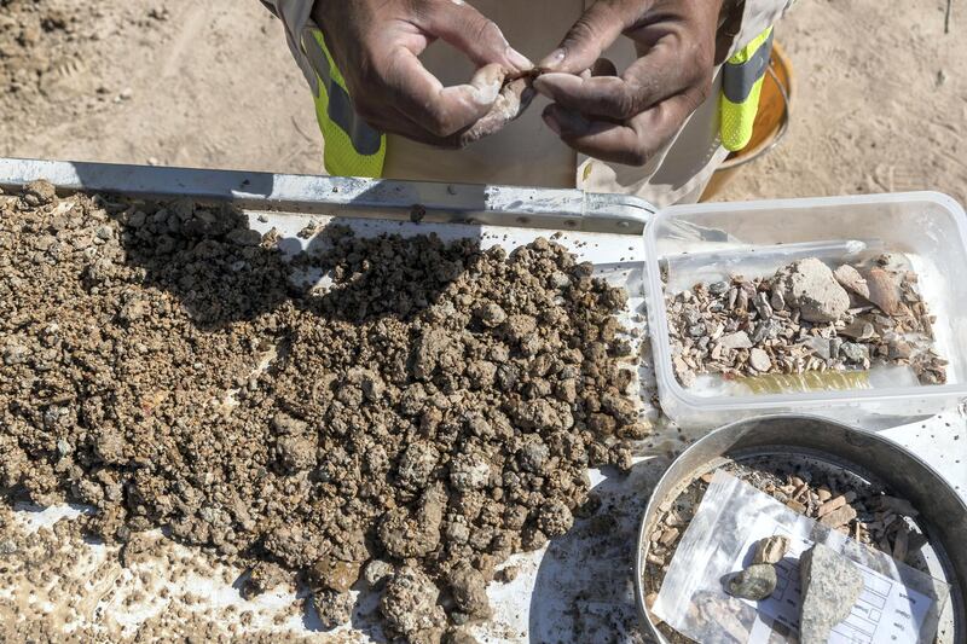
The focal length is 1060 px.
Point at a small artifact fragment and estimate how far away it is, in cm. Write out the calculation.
Position in the image: (812, 290)
Endpoints: (783, 268), (843, 313)
Size in the image = sqrt((843 - 783)^2 + (313 - 268)^2) = 75 px
Real size: about 4.4 cm
Depth = focal length * real size / size in the image = 1060 * 4.4 / 75 = 62.2 cm
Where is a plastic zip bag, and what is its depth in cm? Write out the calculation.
Position in the image: (777, 615)
Endpoints: (676, 557), (942, 608)
Size in the image = sqrt((942 - 676)^2 + (608 - 557)^2) = 271 px
Real size: about 14.7 cm
Depth = focal length * real size / size in the image = 1060 * 14.7 / 271 = 57.5 cm
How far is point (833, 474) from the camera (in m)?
0.61
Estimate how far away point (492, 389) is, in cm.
59.7
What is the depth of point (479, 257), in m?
0.63
